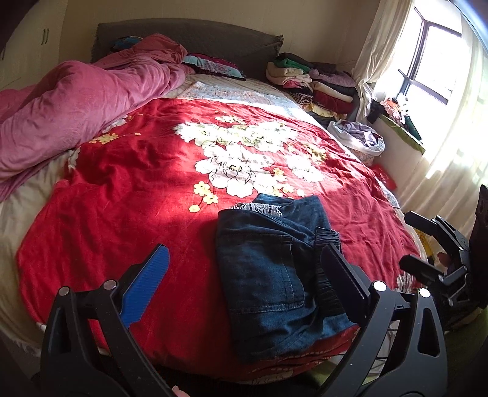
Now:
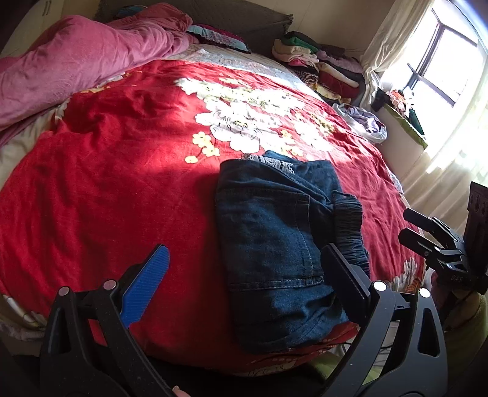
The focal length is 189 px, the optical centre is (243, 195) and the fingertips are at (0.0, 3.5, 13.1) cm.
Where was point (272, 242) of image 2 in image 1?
[260, 277]
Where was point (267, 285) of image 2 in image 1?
[257, 309]
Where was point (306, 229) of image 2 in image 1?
[290, 264]
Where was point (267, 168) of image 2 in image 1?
[256, 215]
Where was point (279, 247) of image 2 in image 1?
[265, 281]
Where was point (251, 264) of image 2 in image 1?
[244, 295]
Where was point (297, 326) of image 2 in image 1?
[281, 340]
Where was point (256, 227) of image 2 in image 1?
[248, 266]
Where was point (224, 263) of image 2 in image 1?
[224, 294]
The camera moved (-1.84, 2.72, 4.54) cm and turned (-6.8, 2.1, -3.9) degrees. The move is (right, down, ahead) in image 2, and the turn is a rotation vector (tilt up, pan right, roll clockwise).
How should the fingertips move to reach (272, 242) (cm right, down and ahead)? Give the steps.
In image 1: (260, 277)
Lens distortion: small
Without the rotation = (260, 277) rotated by (6.8, -2.1, 3.9) degrees = (248, 252)
Disparity in x = 248 - 272 = -24 px
Pixels from centre = 248 - 243 = 5 px
Depth = (focal length * move right - pixels from centre * move ahead) / disparity = (189 * (-1.84) - 5 * 4.54) / (-24) = (-347.76 - 22.7) / (-24) = -370.46 / (-24) = 15.4 cm
Right of the camera: about 2.5 cm
Down from the camera: about 4.0 cm
From the fingertips = (right, down, depth) - fingertips = (2.5, 4.0, 15.4) - (0.0, 3.5, 13.1) = (2.5, 0.5, 2.3) cm
Would the fingertips close on that exact spot? no
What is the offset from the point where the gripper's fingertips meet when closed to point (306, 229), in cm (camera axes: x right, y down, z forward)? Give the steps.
In image 1: (290, 264)
Lens distortion: small
Without the rotation = (290, 264) rotated by (6.8, -2.1, 3.9) degrees = (277, 242)
Disparity in x = 277 - 306 = -29 px
Pixels from centre = 277 - 243 = 34 px
Depth = (focal length * move right - pixels from centre * move ahead) / disparity = (189 * (-1.84) - 34 * 4.54) / (-29) = (-347.76 - 154.36) / (-29) = -502.12 / (-29) = 17.3 cm
Right of the camera: about 6.1 cm
Down from the camera: about 3.2 cm
From the fingertips = (right, down, depth) - fingertips = (6.1, 3.2, 17.3) - (0.0, 3.5, 13.1) = (6.1, -0.3, 4.2) cm
Would the fingertips close on that exact spot? no
